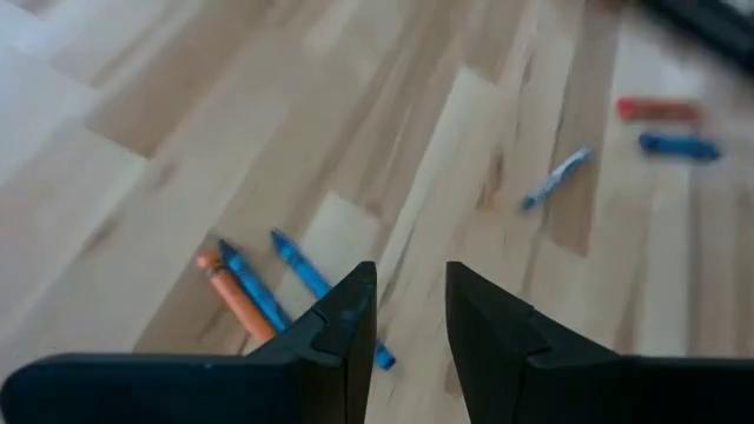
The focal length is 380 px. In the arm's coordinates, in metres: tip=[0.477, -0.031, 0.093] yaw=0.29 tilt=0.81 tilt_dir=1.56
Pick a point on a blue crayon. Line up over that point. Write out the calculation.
Blue crayon: pixel (286, 247)
Going straight down, the gripper lands at: (342, 326)
Error right in the picture ≈ -0.033 m
Error up in the picture ≈ 0.037 m
Picture right, in the arm's axes = (cos(yaw), sin(yaw)) = (cos(0.29), sin(0.29)) = (0.958, 0.286)
Picture up, in the arm's axes = (-sin(yaw), cos(yaw)) = (-0.286, 0.958)
Move = error right × picture right + error up × picture up = -0.033 × (0.958, 0.286) + 0.037 × (-0.286, 0.958) = (-0.042, 0.026) m
Goal = tip + move = (0.477, -0.031) + (-0.042, 0.026) = (0.435, -0.005) m
Distance to move = √((-0.042)² + 0.026²) = 0.049 m
Already lined up (within 0.02 m)? 0.049 ≥ 0.02, so no
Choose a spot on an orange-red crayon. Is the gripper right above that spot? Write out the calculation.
Orange-red crayon: pixel (224, 282)
Going straight down, the gripper lands at: (342, 326)
Error right in the picture ≈ -0.060 m
Error up in the picture ≈ 0.017 m
Picture right, in the arm's axes = (cos(yaw), sin(yaw)) = (cos(0.29), sin(0.29)) = (0.958, 0.286)
Picture up, in the arm's axes = (-sin(yaw), cos(yaw)) = (-0.286, 0.958)
Move = error right × picture right + error up × picture up = -0.060 × (0.958, 0.286) + 0.017 × (-0.286, 0.958) = (-0.062, -0.001) m
Goal = tip + move = (0.477, -0.031) + (-0.062, -0.001) = (0.415, -0.032) m
Distance to move = √((-0.062)² + (-0.001)²) = 0.062 m
Lined up (within 0.02 m)? 0.062 ≥ 0.02, so no
